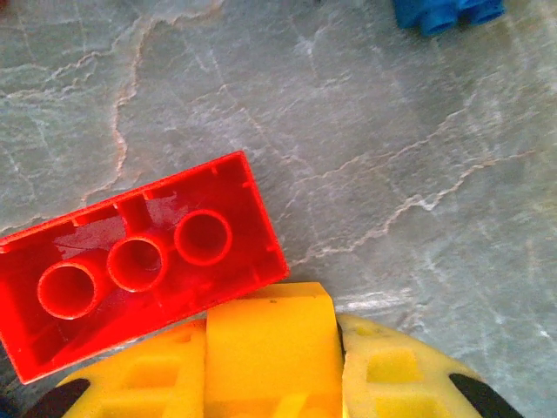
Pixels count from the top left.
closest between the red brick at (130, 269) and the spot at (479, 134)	red brick at (130, 269)
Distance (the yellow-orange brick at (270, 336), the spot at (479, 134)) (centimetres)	9.2
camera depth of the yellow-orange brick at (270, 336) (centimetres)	7.9
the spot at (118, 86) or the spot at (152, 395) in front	spot at (152, 395)
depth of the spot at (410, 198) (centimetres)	10.8
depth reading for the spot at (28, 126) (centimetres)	9.2
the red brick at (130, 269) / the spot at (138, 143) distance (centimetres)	3.6
